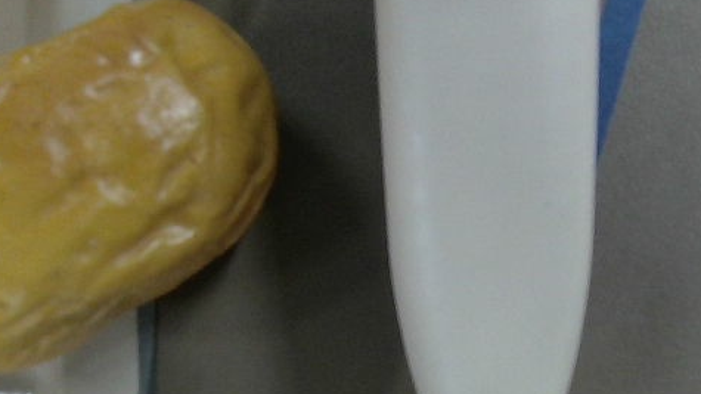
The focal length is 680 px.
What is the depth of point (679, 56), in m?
0.181
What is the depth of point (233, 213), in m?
0.145
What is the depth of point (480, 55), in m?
0.108
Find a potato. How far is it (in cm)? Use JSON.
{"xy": [118, 140], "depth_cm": 12.9}
